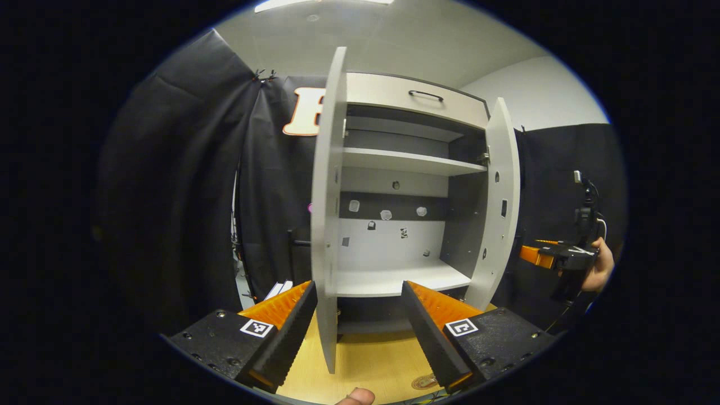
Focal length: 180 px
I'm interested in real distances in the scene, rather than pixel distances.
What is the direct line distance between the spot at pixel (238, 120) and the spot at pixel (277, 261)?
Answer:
Approx. 75.6 centimetres
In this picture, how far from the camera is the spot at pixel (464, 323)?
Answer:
Approx. 6.1 centimetres
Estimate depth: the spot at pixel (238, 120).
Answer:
Approx. 56.4 centimetres
